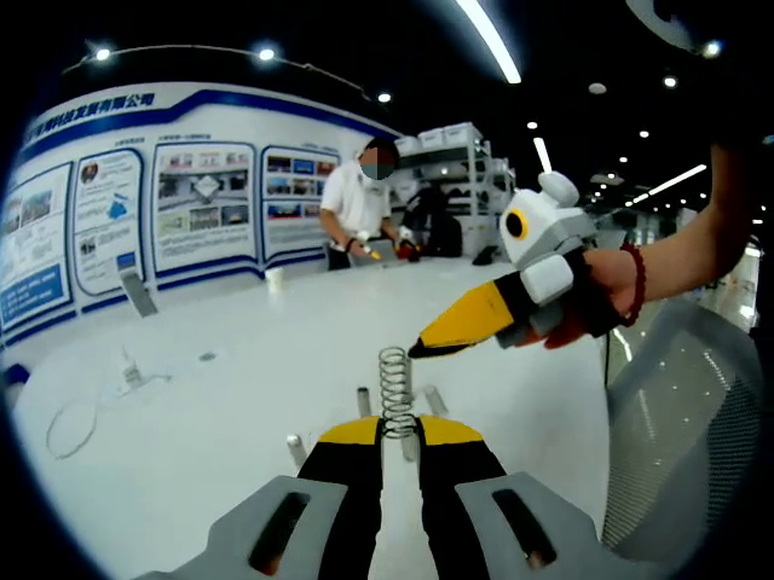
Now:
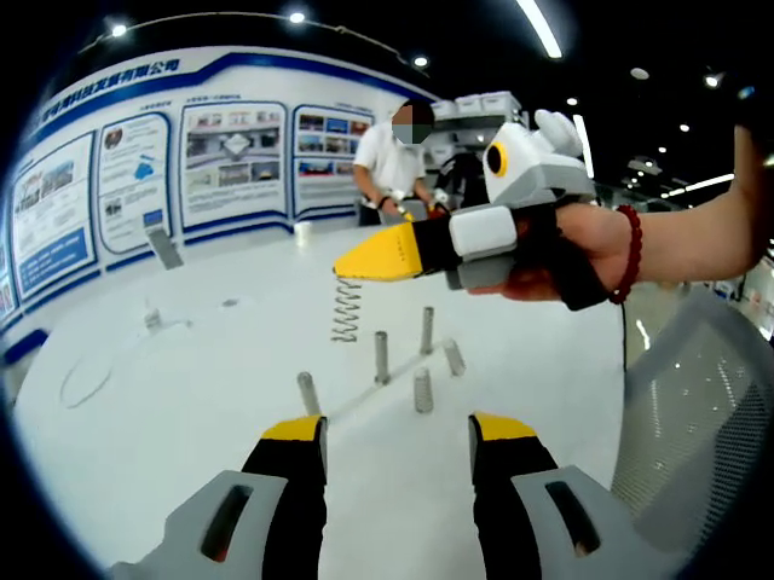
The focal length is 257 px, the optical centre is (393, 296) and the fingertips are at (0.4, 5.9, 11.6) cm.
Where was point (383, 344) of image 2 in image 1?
[366, 401]
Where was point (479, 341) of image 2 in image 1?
[459, 385]
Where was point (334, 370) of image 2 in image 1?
[320, 426]
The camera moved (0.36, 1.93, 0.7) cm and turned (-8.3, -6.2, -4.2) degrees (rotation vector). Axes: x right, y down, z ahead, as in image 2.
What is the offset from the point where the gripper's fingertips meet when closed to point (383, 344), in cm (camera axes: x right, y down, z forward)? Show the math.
Same point in image 1: (366, 401)
Lens distortion: too large to triangulate
Depth ≈ 23.4 cm
Right of the camera = (x − centre x) × depth / focal length = (383 − 393) × 23.4 / 257 = -0.9 cm
Down from the camera = (y − centre y) × depth / focal length = (344 − 296) × 23.4 / 257 = 4.4 cm
Offset = (right, down, depth) − fingertips = (-0.9, 4.4, 23.4) − (0.4, 5.9, 11.6) = (-1.3, -1.5, 11.8) cm
If I closed now, would that point be between the fingertips? no
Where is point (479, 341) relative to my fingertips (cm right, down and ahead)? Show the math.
Same point in image 1: (459, 385)
Lens distortion: too large to triangulate
Depth ≈ 32.5 cm
Right of the camera ≈ 11.5 cm
Down from the camera ≈ 6.0 cm
Offset = (right, down, depth) − fingertips = (11.5, 6.0, 32.5) − (0.4, 5.9, 11.6) = (11.1, 0.1, 20.9) cm
If I closed now, would that point be between the fingertips? no
